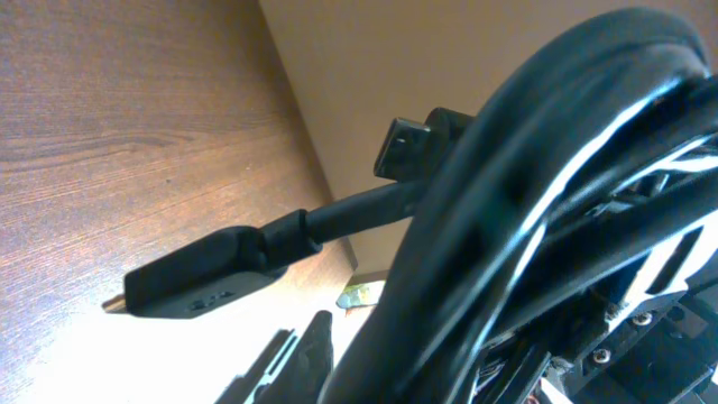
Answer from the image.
The spot at pixel (127, 384) sits 0.345 meters from the camera.
Looking through the camera, the spot at pixel (679, 363) is about 0.151 meters away.
The distance from the camera to the spot at pixel (130, 363) is 0.352 meters.
The z-distance from the camera to the spot at pixel (119, 201) is 0.385 meters.
The picture puts the spot at pixel (221, 350) at a depth of 0.458 meters.
Relative to the camera, the spot at pixel (482, 39) sits at a depth of 0.701 meters.
